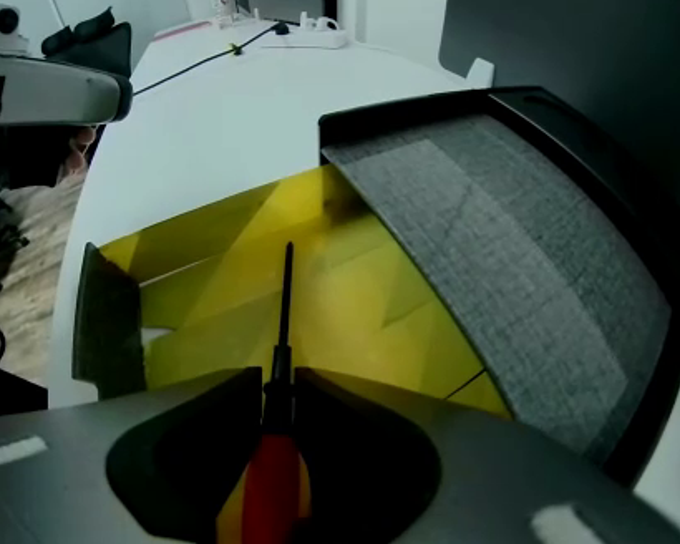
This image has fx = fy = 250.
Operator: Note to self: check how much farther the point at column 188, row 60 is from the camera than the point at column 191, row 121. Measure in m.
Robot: around 0.191 m
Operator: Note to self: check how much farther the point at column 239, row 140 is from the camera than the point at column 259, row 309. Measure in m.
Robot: around 0.092 m
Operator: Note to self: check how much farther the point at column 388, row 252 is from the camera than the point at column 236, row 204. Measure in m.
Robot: around 0.036 m
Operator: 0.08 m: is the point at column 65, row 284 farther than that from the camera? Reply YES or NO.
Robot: YES
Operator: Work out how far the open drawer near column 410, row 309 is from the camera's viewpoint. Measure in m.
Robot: around 0.151 m
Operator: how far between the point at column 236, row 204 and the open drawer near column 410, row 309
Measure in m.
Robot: around 0.120 m
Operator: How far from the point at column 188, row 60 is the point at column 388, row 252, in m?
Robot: around 0.751 m
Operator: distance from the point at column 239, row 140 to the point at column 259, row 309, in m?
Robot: around 0.201 m
